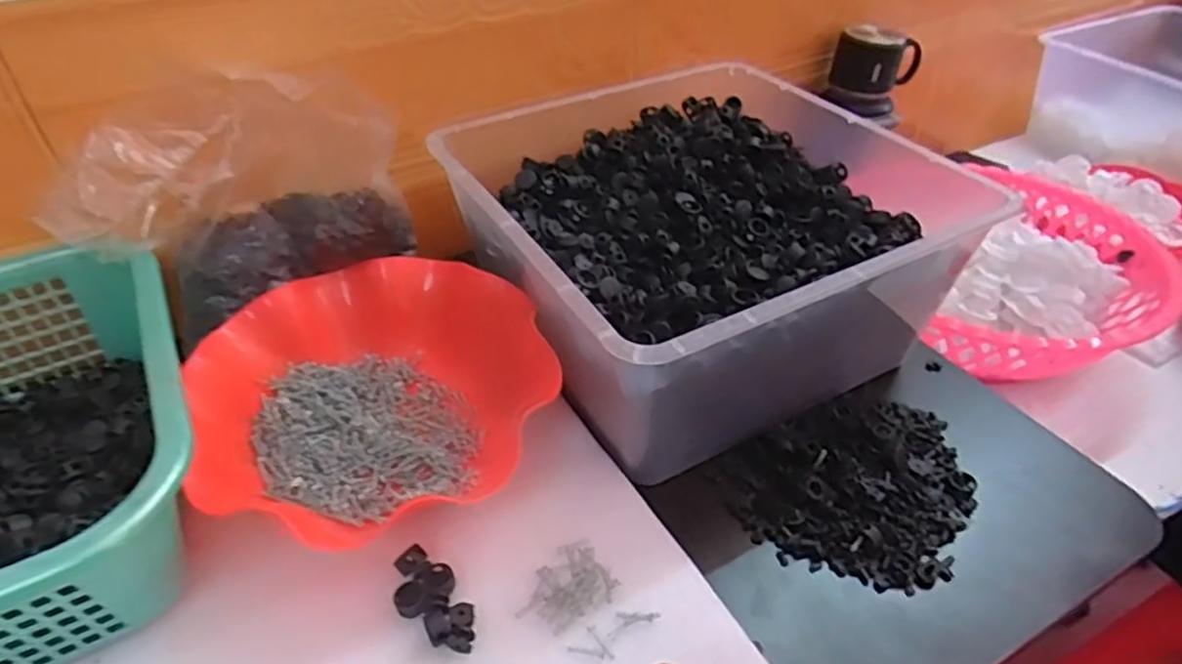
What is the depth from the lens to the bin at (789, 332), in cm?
52.3
